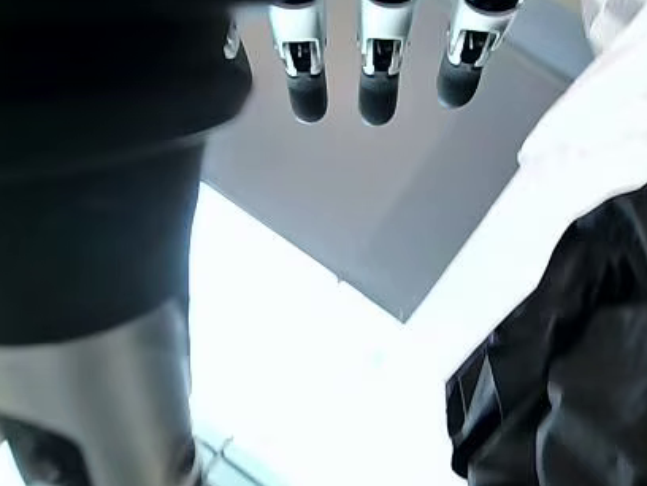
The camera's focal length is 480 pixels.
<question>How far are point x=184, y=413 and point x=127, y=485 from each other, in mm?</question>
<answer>12 millimeters</answer>
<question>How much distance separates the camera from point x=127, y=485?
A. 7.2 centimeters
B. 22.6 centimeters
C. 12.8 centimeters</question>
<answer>A. 7.2 centimeters</answer>
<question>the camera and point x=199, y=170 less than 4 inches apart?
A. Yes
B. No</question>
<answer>A. Yes</answer>
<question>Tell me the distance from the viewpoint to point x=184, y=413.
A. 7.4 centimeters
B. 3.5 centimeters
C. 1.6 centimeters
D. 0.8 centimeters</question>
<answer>A. 7.4 centimeters</answer>
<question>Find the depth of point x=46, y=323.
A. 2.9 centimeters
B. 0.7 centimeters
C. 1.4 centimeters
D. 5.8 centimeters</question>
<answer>D. 5.8 centimeters</answer>
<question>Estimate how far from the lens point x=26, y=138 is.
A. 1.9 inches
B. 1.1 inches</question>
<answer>A. 1.9 inches</answer>
